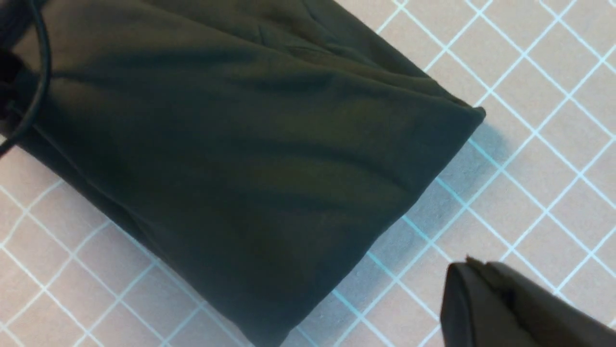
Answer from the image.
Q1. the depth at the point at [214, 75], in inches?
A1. I'd estimate 12.5 inches.

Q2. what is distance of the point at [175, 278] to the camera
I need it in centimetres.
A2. Depth: 33.2 centimetres.

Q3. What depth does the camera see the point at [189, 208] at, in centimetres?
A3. It's 32.6 centimetres away.

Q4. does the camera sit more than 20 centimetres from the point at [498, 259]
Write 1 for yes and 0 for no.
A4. 1

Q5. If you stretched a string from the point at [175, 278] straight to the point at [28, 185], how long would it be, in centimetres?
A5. Somewhere around 13.4 centimetres.

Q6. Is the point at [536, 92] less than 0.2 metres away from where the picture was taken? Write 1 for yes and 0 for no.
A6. 0

